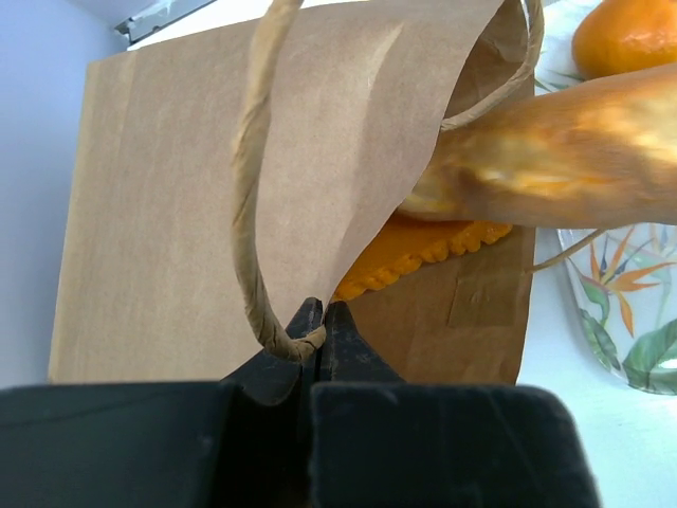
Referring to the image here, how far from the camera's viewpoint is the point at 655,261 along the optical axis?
289 millimetres

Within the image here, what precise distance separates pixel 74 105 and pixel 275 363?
0.437 meters

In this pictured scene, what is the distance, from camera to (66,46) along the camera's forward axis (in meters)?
0.410

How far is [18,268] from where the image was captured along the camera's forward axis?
31.9cm

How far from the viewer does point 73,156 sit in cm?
38.9

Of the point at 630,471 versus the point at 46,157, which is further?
the point at 46,157

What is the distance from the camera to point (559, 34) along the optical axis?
312 millimetres

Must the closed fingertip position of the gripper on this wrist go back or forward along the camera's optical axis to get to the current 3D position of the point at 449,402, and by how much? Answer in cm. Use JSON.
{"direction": "back", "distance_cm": 11.7}

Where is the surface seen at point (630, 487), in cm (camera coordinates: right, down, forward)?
(20.5, 16.1, 29.1)

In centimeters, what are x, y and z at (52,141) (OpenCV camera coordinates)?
(-26.2, -10.7, 37.1)

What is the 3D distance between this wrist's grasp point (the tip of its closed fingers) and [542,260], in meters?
0.227

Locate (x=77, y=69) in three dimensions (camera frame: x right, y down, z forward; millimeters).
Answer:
(-269, -194, 417)

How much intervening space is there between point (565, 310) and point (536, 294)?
2.3 centimetres

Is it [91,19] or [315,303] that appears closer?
[315,303]

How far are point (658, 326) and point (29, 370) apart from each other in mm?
461

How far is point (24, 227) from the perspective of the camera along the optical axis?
1.083ft

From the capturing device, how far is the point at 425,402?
32 millimetres

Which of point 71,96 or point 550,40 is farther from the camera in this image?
point 71,96

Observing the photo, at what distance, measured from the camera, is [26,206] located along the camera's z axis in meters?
0.336

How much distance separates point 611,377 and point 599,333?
32mm

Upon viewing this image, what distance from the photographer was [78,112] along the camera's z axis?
1.330ft

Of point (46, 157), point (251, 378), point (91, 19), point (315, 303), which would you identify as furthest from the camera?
point (91, 19)

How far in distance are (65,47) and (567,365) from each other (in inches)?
21.26

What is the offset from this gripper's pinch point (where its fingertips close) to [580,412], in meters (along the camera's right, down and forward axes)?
(0.182, 0.096, 0.152)

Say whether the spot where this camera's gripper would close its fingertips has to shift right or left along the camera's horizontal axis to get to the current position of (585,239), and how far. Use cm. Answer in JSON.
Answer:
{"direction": "right", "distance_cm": 18.2}

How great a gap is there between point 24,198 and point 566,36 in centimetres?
44.7

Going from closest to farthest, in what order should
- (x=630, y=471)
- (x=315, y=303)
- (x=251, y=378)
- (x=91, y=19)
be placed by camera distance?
(x=251, y=378) → (x=315, y=303) → (x=630, y=471) → (x=91, y=19)
